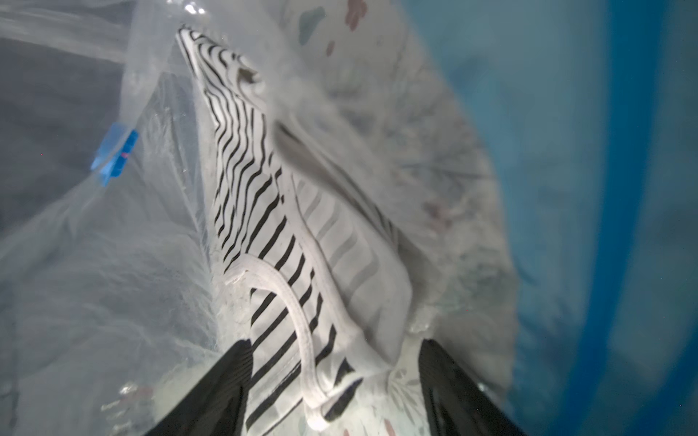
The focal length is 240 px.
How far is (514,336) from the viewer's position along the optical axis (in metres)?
0.074

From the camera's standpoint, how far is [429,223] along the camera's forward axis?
94mm

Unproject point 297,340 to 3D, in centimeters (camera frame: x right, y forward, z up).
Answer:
(-2.1, 12.7, -6.1)

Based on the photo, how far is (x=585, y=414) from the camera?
63 millimetres

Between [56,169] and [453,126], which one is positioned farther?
[56,169]

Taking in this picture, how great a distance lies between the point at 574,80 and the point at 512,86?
13 mm

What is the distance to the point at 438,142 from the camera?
88 mm

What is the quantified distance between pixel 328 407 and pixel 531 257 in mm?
105

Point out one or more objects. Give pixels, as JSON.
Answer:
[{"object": "clear vacuum bag", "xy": [93, 264]}]

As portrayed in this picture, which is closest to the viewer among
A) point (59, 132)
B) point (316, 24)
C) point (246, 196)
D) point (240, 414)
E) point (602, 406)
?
point (602, 406)

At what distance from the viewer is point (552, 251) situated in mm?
65

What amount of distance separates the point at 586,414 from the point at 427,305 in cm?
4.7

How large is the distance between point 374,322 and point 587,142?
3.32 inches

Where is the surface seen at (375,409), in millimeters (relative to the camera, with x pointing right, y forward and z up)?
(20, 128, -96)

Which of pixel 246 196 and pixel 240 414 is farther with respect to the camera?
pixel 246 196

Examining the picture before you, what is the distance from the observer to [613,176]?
0.055m

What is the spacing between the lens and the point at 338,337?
0.105 metres

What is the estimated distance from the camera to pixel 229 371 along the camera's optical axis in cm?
7.6
